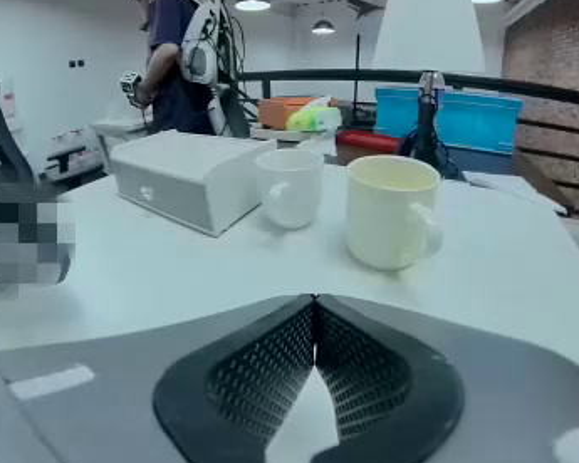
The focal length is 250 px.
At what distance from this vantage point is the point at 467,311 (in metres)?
0.184

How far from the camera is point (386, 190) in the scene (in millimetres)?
189

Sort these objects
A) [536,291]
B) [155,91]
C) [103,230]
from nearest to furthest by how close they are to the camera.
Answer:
[536,291] → [103,230] → [155,91]

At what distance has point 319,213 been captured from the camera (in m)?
0.331

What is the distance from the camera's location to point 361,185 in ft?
0.662

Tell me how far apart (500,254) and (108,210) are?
53.3 centimetres

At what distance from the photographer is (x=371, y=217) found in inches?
8.24

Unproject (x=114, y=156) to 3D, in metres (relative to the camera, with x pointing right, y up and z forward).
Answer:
(-0.283, 0.106, 0.356)

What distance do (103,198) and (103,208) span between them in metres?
0.043

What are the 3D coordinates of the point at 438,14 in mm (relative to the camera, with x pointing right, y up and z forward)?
(229, 323, 256)

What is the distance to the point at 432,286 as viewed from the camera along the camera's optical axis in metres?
0.213

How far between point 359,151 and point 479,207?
1.072 ft

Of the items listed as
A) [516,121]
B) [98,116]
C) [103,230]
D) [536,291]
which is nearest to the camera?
[536,291]

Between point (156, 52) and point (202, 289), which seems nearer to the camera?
point (202, 289)

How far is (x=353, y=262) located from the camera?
0.822 feet

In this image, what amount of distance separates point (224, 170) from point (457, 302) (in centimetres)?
26.9

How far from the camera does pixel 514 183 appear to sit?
0.364 meters

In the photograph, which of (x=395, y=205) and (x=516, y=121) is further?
(x=516, y=121)

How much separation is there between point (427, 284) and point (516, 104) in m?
0.595

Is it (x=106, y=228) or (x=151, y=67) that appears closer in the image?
(x=106, y=228)

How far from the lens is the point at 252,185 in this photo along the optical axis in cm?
33.2

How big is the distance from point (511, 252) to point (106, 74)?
4.352 m

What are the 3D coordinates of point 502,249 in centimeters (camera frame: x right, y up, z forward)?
(23.5, -3.1, 23.3)
